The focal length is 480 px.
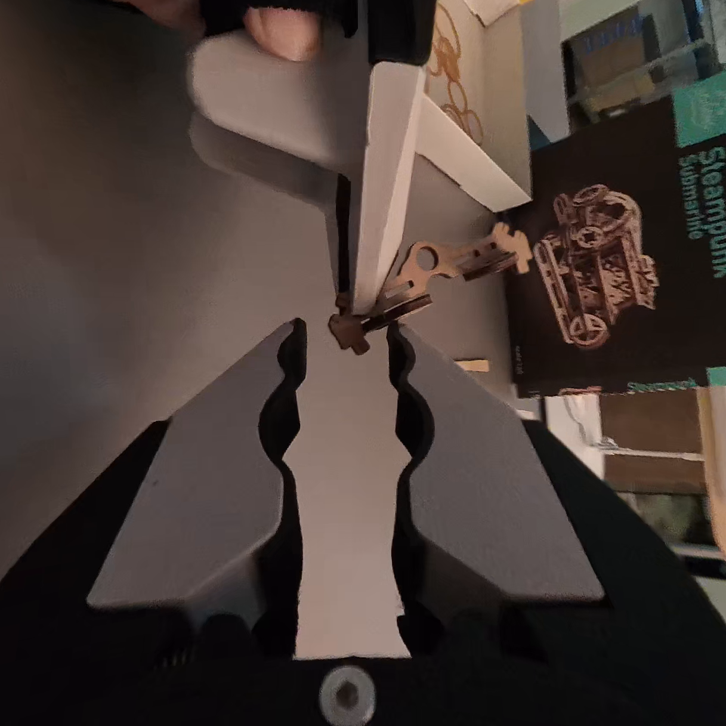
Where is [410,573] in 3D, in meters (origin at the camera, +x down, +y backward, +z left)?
(0.034, -0.077, -0.007)

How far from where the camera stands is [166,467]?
0.083 metres

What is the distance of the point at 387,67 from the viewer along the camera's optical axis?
118 mm

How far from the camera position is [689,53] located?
296.5 cm

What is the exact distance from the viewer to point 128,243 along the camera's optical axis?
16.5cm

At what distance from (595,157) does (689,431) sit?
2.475 meters

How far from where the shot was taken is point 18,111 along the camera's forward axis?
5.64 inches

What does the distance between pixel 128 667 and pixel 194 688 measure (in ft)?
0.037

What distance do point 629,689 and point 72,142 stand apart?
0.193 metres

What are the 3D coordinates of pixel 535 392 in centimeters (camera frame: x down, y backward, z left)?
(2.3, -38.5, -13.7)

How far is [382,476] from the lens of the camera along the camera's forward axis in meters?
0.257

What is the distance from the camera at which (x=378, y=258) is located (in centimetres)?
13.3

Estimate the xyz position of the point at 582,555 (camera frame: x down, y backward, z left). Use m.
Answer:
(0.027, -0.069, -0.031)

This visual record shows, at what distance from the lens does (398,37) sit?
0.118 metres

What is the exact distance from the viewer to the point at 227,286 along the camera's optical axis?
0.637ft
